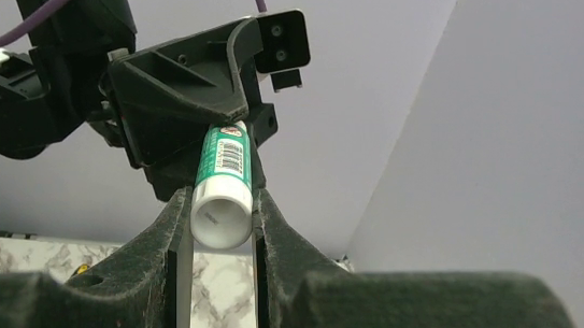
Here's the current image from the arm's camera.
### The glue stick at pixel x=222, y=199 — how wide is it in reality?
1.8 cm.

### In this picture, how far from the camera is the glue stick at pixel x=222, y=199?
12.7 cm.

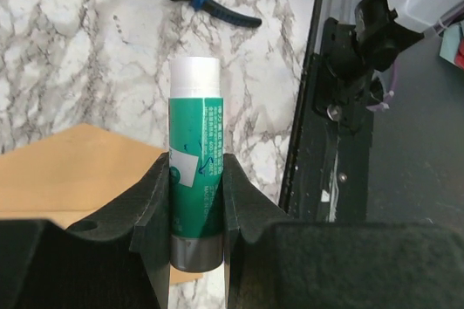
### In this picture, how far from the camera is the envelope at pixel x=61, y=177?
33.4 cm.

